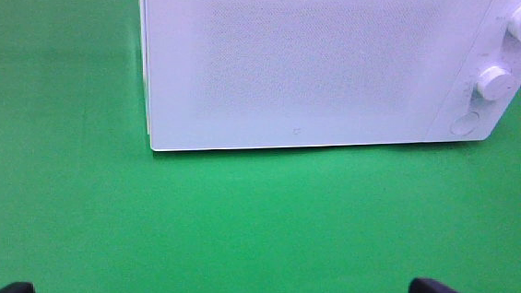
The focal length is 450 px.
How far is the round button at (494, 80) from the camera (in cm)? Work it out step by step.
Real size ≈ 3.6 cm
Edges: (488, 69), (503, 96)
Apparent size = sqrt((503 - 488)^2 + (96 - 69)^2) = 31 px
Depth = focal length * real size / apparent size = 450 * 3.6 / 31 = 52.3 cm
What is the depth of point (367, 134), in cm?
54.4
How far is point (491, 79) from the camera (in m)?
0.501
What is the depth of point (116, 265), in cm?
43.2
